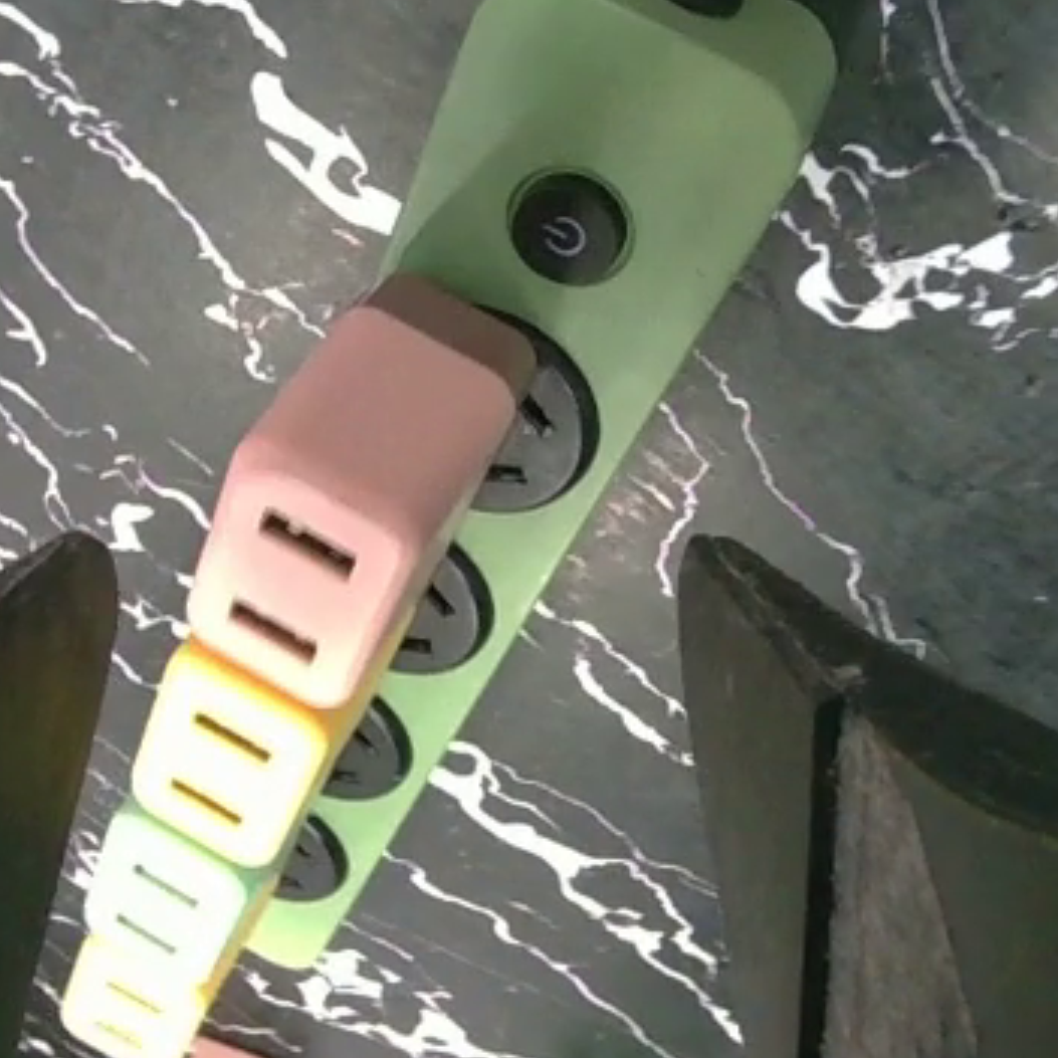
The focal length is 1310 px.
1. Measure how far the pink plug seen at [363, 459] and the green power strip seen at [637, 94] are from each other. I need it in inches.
approximately 2.2 in
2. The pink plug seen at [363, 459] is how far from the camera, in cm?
approximately 15.5 cm
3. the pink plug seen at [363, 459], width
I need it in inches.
approximately 1.1 in
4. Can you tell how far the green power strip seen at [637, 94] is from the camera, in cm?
approximately 16.3 cm
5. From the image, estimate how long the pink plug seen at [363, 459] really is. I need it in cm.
approximately 5.6 cm
